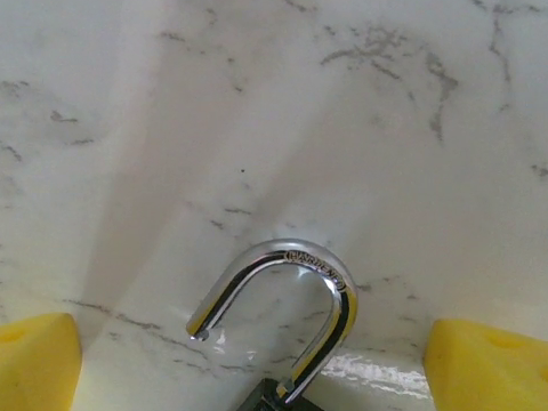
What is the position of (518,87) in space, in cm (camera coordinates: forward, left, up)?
(8.0, -4.3, 2.1)

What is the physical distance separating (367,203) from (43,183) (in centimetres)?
6.1

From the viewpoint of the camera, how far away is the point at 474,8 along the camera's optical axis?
0.08 meters

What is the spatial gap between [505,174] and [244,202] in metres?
0.05

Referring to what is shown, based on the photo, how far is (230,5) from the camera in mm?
75

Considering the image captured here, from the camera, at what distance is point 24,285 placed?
0.09 m

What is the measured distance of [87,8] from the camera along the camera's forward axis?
0.242 feet

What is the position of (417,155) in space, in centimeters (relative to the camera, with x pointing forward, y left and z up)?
(8.3, -2.6, 0.9)

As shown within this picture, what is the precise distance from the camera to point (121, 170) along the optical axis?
0.269 ft

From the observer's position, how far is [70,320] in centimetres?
9.0

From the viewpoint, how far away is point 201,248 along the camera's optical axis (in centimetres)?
8.7

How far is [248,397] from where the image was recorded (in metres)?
0.10

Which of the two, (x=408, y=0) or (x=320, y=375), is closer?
(x=408, y=0)

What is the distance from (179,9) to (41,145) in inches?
1.39

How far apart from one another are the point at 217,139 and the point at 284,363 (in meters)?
0.05

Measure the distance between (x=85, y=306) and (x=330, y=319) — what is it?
0.164ft

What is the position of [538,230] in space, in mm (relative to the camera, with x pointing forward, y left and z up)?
(88, -51, -5)

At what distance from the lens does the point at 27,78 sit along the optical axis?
0.08 meters

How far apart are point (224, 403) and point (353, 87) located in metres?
0.07
